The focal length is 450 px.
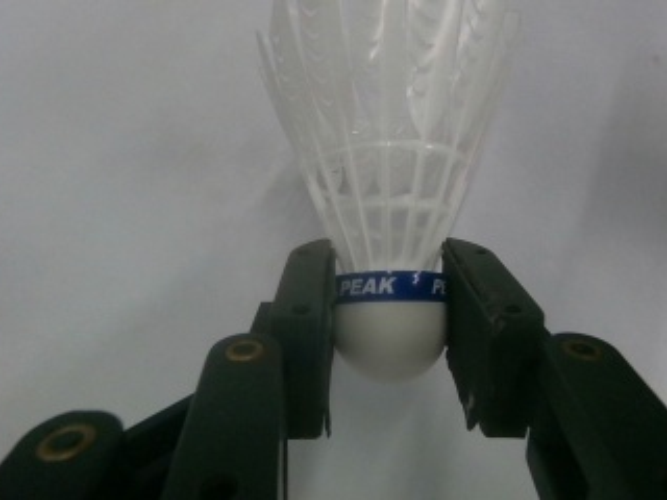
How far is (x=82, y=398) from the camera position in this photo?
111 millimetres

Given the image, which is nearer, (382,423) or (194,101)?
(382,423)

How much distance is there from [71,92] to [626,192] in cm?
21.4

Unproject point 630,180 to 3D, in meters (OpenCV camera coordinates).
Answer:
(0.128, -0.030, 0.191)

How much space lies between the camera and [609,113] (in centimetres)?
20.7

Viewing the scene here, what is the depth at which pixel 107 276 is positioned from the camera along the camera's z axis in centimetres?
12.5

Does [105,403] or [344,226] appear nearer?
[344,226]

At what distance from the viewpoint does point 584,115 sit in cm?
20.2

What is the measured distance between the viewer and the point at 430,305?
8.0cm

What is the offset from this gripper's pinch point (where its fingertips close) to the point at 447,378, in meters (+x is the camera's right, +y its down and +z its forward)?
(0.021, 0.032, 0.021)

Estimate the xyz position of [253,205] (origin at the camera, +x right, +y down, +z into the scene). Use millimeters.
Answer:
(-25, -14, 145)

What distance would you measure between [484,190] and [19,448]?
156 millimetres

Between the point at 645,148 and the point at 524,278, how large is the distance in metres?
0.10

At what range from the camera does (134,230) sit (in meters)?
0.13

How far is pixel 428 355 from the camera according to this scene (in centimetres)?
8.3

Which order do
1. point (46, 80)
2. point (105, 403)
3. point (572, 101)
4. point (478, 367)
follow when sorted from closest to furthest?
point (478, 367), point (105, 403), point (46, 80), point (572, 101)

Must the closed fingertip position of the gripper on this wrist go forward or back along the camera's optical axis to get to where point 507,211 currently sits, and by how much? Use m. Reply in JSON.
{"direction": "forward", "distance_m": 0.055}

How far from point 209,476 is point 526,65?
22.0 centimetres

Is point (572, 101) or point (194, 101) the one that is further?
point (572, 101)

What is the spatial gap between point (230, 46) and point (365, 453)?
149mm

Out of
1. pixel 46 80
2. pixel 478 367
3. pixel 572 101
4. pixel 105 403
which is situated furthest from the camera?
pixel 572 101

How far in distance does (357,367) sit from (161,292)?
66mm

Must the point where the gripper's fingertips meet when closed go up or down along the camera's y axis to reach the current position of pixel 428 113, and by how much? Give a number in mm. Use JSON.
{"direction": "up", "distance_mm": 29}

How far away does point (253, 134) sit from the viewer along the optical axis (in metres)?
0.16

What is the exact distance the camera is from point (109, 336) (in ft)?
0.39

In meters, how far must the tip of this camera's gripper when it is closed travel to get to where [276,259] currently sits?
0.04

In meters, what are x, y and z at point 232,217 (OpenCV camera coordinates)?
(-0.031, -0.010, 0.141)
